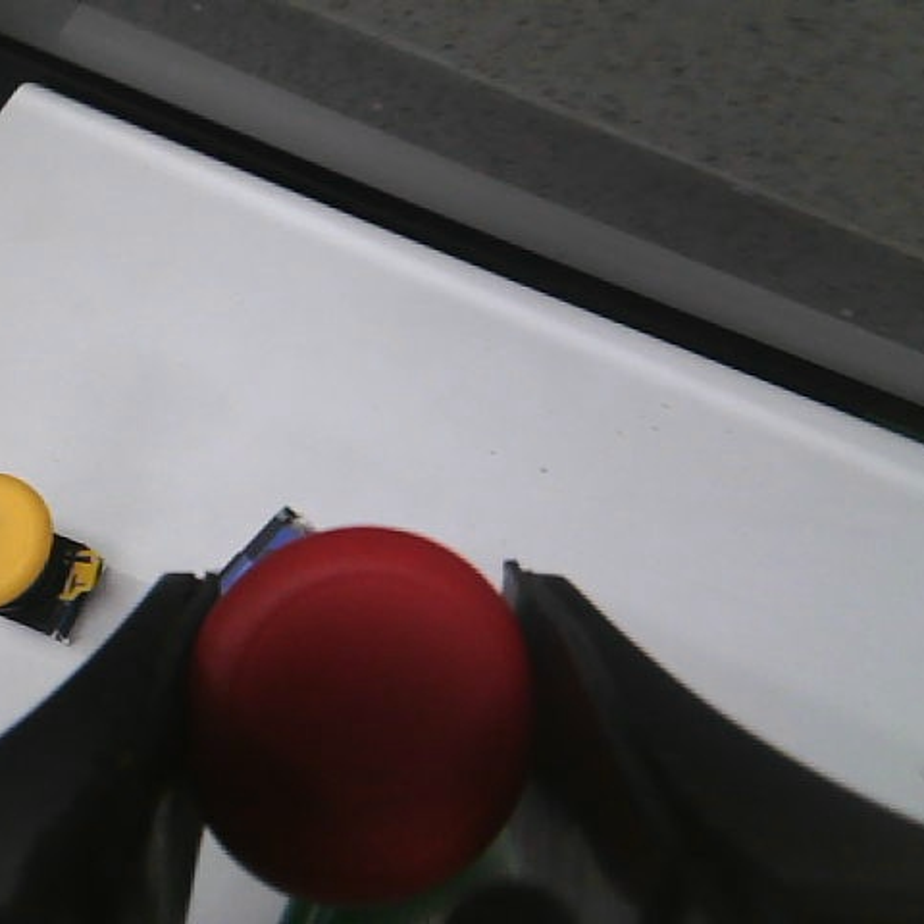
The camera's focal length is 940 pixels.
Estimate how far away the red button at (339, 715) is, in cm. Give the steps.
Physical span: about 3.7 cm
Endpoints: (191, 715), (530, 715)
Span in pixels = 530 - 191 = 339 px
Depth = focal length * physical span / span in pixels = 940 * 3.7 / 339 = 10.3 cm
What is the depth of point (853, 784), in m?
0.310
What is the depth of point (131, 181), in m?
0.380
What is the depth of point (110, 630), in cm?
32.0
